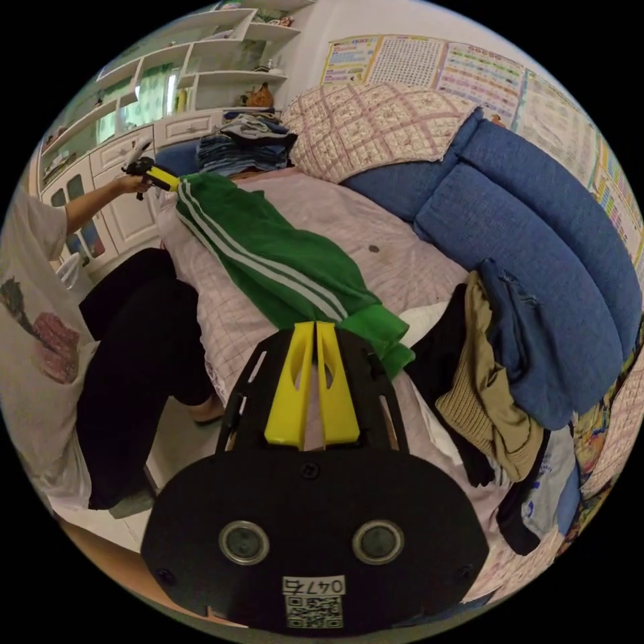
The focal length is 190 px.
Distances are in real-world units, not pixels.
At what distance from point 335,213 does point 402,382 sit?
0.654m

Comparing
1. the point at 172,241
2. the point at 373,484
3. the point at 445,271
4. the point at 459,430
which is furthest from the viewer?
the point at 445,271

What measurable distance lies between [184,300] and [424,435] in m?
0.548

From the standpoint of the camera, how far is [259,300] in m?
0.354

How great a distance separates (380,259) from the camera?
53.3 cm

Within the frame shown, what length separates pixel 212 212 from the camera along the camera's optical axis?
0.508 meters

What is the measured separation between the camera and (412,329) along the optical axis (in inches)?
14.41

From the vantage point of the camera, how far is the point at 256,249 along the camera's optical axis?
0.423 m

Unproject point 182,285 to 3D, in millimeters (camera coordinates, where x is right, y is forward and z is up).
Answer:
(-341, 367, 99)

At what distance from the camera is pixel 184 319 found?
1.104 feet

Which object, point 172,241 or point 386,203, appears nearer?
point 172,241

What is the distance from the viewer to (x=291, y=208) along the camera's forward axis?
637 mm

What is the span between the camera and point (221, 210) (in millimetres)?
519

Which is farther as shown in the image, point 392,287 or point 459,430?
point 392,287

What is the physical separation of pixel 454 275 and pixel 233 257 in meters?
0.719

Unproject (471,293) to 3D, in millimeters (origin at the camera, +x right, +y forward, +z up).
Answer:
(396, 409, 90)

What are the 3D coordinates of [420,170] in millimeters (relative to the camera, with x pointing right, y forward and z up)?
(413, 574, 675)

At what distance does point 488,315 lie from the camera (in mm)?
285

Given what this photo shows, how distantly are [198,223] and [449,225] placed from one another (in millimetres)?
888

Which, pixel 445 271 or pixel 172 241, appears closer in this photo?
pixel 172 241

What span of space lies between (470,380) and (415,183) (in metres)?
0.828

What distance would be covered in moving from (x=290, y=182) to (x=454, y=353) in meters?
1.067

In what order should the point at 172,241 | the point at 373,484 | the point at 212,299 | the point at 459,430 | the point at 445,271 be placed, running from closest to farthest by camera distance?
the point at 373,484 < the point at 459,430 < the point at 212,299 < the point at 172,241 < the point at 445,271
